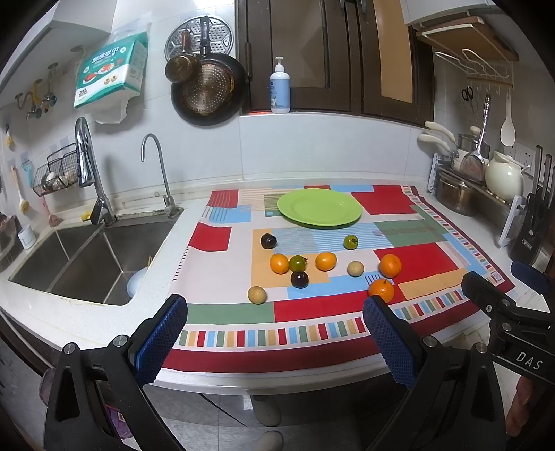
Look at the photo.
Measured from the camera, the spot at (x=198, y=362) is 8.4 in away.
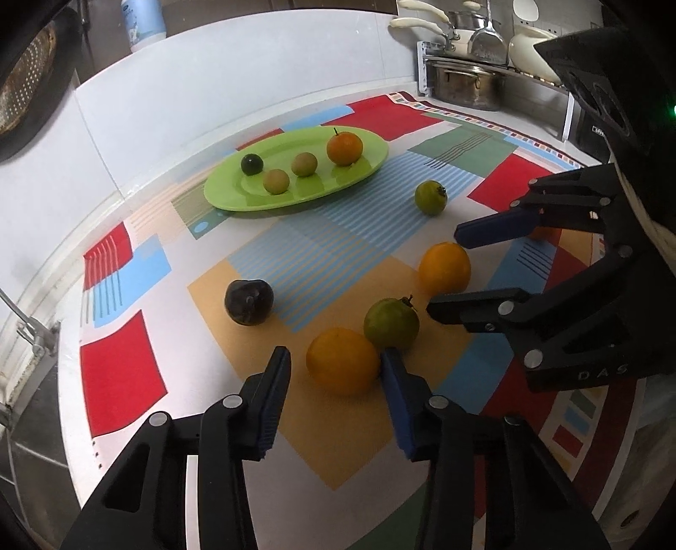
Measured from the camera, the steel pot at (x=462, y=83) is 16.0 in away.
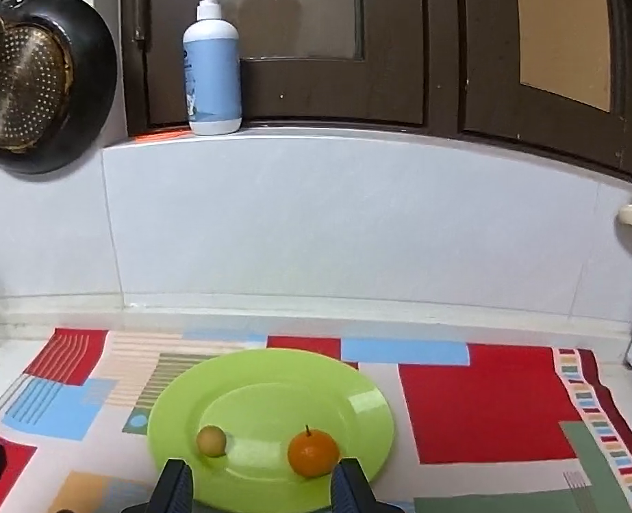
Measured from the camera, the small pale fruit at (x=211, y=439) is 12.2 in away.
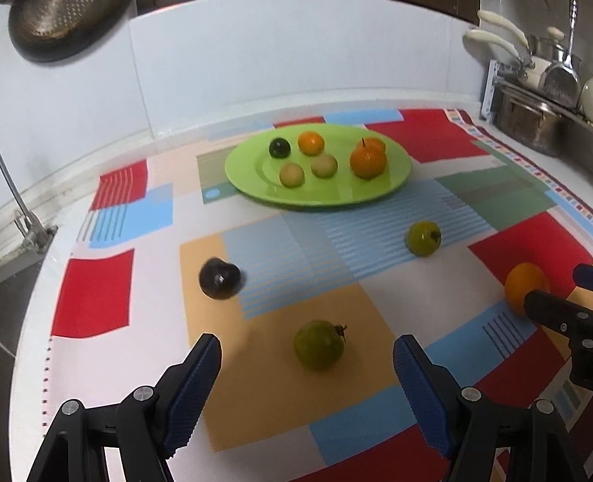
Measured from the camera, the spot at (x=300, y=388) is 5.6 in away.
